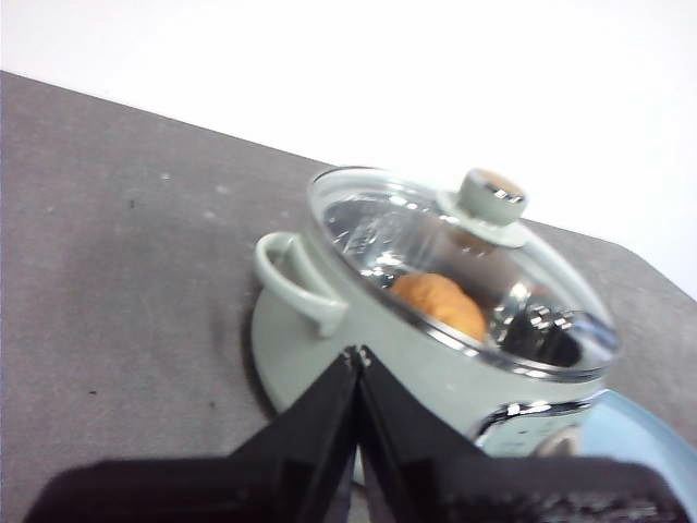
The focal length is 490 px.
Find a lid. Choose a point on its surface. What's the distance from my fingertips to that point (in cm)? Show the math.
Where the fingertips would meet: pixel (356, 362), depth ≈ 13.3 cm
Lid: pixel (526, 288), depth ≈ 41.9 cm
Ahead = object depth − fingertip depth = 41.9 − 13.3 = 28.6 cm
Right of the fingertips ≈ 14.4 cm
Down from the fingertips ≈ -0.5 cm
Distance = √(ahead² + right² + down²) = √(28.6² + 14.4² + (-0.5)²) = 32.0 cm
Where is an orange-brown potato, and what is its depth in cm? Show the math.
Location: (431, 293)
Edges: (399, 277), (485, 320)
Span in pixels = √((485 − 399)² + (320 − 277)²) = 96 px
Real span ≈ 7.4 cm
Depth = focal length × real span / span in pixels = 490 × 7.4 / 96 = 37.8 cm
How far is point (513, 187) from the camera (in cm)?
32.9
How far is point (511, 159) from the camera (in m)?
0.945
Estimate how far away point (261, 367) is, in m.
0.333
